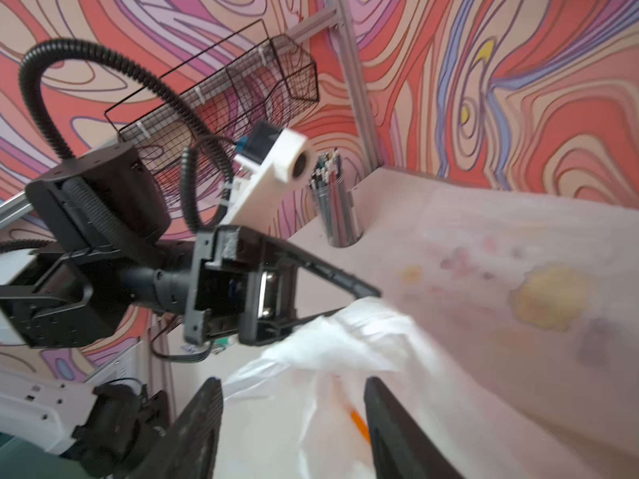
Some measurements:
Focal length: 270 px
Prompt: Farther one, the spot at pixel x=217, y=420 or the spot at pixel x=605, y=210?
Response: the spot at pixel x=605, y=210

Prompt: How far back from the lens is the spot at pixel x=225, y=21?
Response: 0.525 metres

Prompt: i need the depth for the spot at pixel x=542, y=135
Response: 0.491 metres

